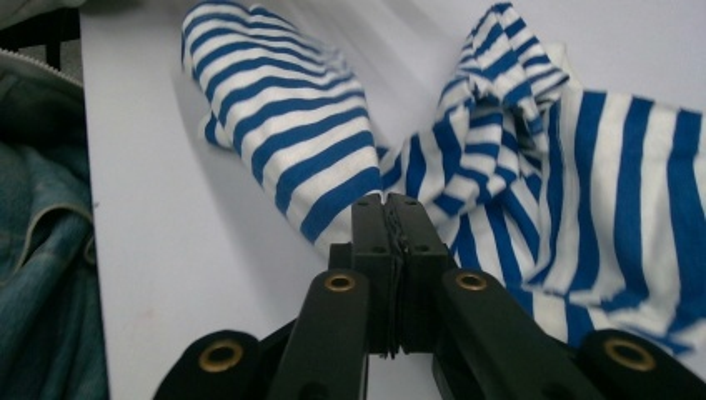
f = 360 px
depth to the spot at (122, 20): 291 millimetres.
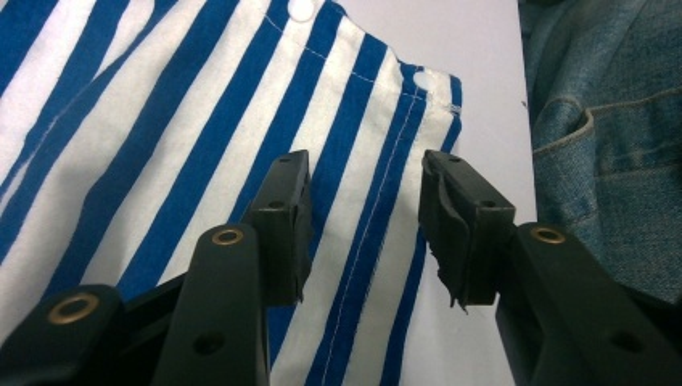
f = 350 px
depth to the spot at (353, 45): 129 millimetres.
